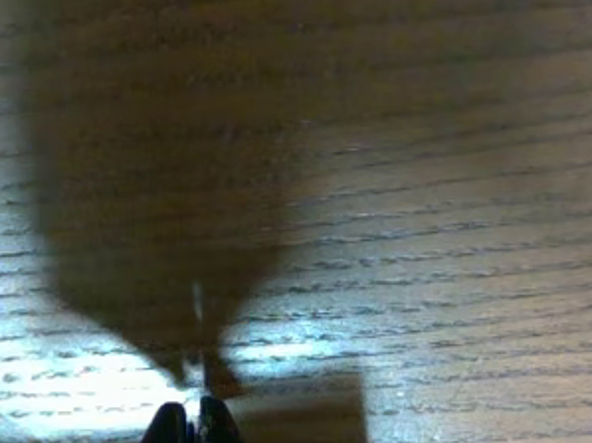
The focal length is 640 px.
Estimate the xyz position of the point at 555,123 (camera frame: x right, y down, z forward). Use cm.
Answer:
(3.5, -1.3, 9.5)

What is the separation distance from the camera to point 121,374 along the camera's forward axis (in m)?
0.101

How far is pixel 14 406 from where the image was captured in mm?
101

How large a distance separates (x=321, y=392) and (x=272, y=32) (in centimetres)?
5.7

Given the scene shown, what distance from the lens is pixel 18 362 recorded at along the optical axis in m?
0.099

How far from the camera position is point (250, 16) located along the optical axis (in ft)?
0.277

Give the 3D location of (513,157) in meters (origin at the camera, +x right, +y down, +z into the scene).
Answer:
(0.029, -0.009, 0.096)

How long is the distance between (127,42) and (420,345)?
6.4 cm

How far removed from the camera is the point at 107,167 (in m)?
0.089

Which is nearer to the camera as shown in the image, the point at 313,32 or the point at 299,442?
the point at 313,32

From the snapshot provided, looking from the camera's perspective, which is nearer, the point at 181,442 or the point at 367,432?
the point at 181,442

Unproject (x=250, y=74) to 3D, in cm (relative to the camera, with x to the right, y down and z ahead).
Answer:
(-0.6, -2.0, 8.7)

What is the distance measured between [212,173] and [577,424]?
0.238ft

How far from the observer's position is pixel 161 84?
0.283ft

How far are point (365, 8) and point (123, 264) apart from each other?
0.049m

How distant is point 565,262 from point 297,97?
47 mm

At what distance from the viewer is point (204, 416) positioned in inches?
3.33

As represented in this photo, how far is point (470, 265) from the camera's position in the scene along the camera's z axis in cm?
10.1

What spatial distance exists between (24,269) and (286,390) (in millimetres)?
46

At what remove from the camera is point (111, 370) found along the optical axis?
10.1cm

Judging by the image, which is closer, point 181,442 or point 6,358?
point 181,442
